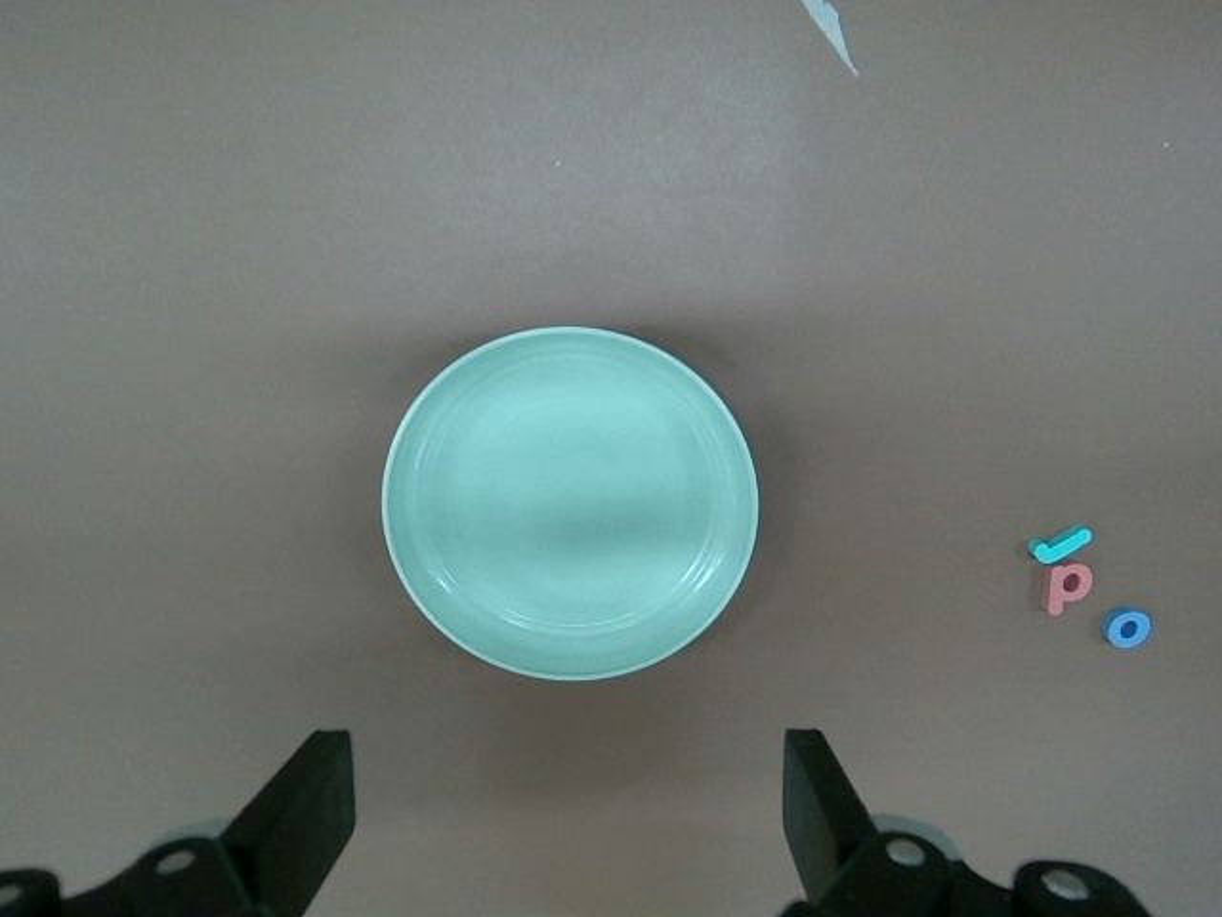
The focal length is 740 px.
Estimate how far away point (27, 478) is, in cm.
40.5
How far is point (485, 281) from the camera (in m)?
0.38
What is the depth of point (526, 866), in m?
0.48
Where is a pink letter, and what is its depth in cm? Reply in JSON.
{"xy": [1072, 581], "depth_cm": 43.2}
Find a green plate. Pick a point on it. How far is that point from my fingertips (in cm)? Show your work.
Where the fingertips would meet: at (570, 746), depth ≈ 16.4 cm
Green plate: at (569, 497), depth ≈ 40.9 cm
Forward = object depth − fingertip depth = 40.9 − 16.4 = 24.5 cm
Right of the fingertips ≈ -1.6 cm
Down from the fingertips ≈ -4.5 cm
Total distance = √(forward² + right² + down²) = √(24.5² + (-1.6)² + (-4.5)²) = 25.0 cm
